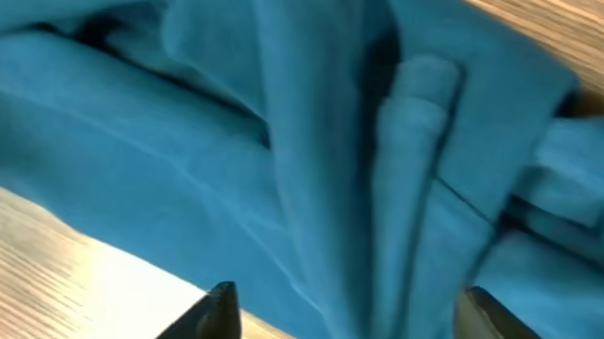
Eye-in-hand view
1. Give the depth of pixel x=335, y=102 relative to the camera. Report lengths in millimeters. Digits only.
195
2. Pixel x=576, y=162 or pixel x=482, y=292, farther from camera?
pixel x=576, y=162
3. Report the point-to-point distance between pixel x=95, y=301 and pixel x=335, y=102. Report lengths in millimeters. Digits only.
249
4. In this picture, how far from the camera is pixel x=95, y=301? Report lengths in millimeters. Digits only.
352
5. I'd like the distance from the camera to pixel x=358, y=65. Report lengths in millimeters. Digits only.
206
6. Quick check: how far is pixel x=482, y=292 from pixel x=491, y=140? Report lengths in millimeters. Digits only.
100
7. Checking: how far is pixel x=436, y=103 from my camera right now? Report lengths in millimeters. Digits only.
182
